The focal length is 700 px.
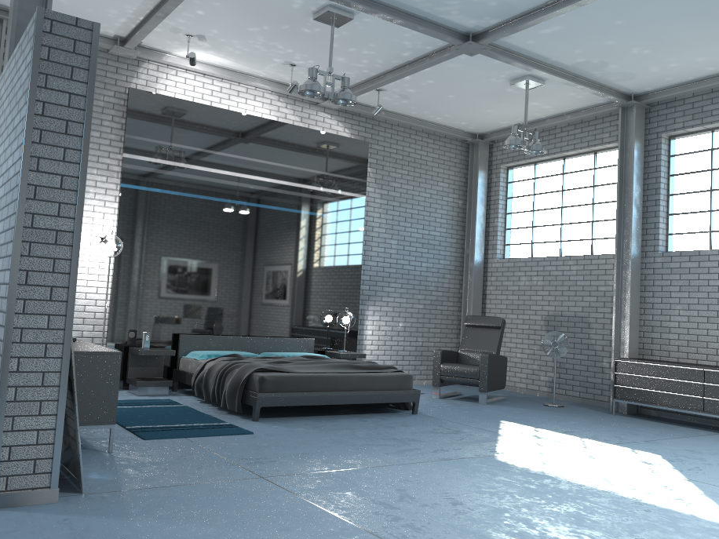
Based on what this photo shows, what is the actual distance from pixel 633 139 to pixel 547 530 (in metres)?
6.41

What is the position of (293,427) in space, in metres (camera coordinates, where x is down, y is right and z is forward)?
(1.40, -0.59, 6.20)

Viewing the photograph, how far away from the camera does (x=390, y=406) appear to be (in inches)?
312

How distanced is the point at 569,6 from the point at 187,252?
506 centimetres

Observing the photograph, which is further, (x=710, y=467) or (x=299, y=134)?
(x=299, y=134)

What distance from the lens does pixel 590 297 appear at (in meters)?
9.35

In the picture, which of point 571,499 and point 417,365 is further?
point 417,365

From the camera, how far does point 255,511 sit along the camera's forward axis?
360 centimetres

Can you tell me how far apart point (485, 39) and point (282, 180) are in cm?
338

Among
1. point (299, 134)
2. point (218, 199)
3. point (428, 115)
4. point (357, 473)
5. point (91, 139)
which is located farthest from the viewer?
point (428, 115)

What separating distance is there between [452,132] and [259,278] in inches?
157

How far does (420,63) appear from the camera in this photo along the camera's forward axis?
7.96m

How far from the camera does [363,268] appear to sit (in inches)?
397

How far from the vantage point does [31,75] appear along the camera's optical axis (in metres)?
3.53

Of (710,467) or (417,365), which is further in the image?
(417,365)

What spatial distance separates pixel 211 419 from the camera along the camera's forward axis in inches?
249

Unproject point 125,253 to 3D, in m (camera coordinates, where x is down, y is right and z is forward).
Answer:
(-0.19, -2.70, 8.06)

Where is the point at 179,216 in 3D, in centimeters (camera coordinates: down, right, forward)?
(-64, -217, 842)

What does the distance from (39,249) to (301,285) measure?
19.2ft

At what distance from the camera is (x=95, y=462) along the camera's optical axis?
14.7ft

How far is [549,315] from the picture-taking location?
9918 millimetres

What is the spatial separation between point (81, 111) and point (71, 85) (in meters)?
0.14

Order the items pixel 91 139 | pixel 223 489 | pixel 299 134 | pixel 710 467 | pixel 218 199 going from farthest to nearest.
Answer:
pixel 299 134
pixel 218 199
pixel 91 139
pixel 710 467
pixel 223 489
